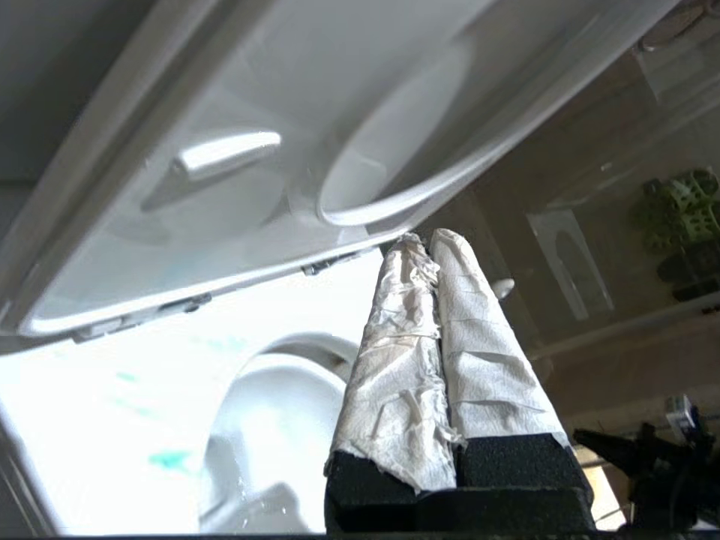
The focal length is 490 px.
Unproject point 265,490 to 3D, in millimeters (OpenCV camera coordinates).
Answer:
(-100, 235, 524)

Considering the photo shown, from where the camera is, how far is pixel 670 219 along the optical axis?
1.237m

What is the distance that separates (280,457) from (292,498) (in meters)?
0.045

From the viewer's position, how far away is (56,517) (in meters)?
0.336

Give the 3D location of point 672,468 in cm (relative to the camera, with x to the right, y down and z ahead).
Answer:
(34.5, 21.9, 52.2)

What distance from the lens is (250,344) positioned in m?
0.502

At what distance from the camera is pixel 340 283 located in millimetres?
622

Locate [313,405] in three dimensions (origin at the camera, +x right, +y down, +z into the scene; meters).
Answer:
(-0.052, 0.155, 0.562)

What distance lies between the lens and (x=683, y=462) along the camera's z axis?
518 mm

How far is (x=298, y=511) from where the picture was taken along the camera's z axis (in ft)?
1.741

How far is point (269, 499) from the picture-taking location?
52.3 cm

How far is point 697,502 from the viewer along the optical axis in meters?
0.508

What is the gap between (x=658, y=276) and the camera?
4.184ft
